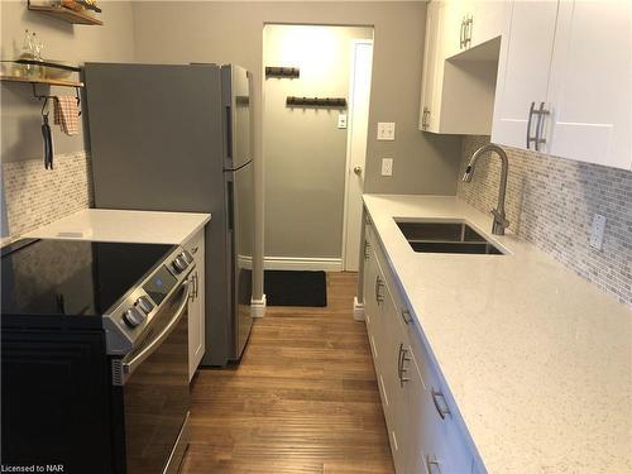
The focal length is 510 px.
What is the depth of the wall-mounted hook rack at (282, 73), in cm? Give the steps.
Edge pixels: (264, 72), (300, 73)
Real size: about 29.3 cm
Apparent size = sqrt((300 - 264)^2 + (73 - 72)^2) = 36 px
Depth = focal length * real size / apparent size = 510 * 29.3 / 36 = 415.1 cm
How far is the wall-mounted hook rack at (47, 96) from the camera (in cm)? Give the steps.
Edge pixels: (25, 81), (79, 88)
Real size: about 23.4 cm
Apparent size = sqrt((79 - 25)^2 + (88 - 81)^2) = 54 px
Depth = focal length * real size / apparent size = 510 * 23.4 / 54 = 221.0 cm
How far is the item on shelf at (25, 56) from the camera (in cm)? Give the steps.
Edge pixels: (29, 30), (24, 77)
Real size: about 18.7 cm
Apparent size = sqrt((29 - 24)^2 + (77 - 30)^2) = 47 px
Depth = focal length * real size / apparent size = 510 * 18.7 / 47 = 202.9 cm
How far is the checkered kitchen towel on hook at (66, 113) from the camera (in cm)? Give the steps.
Edge pixels: (66, 95), (68, 135)
Real size: about 17.5 cm
Apparent size = sqrt((68 - 66)^2 + (135 - 95)^2) = 40 px
Depth = focal length * real size / apparent size = 510 * 17.5 / 40 = 223.1 cm
